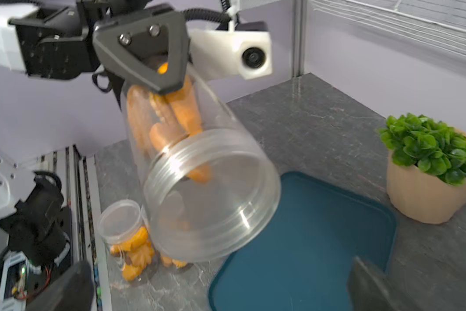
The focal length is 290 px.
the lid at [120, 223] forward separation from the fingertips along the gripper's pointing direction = 256 millimetres.
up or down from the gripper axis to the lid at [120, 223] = Down.
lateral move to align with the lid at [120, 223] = Left 150 millimetres.
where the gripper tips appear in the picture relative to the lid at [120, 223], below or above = Below.
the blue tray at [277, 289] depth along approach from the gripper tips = 228 millimetres.
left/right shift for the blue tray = Right 85 millimetres.
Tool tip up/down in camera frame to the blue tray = Down.
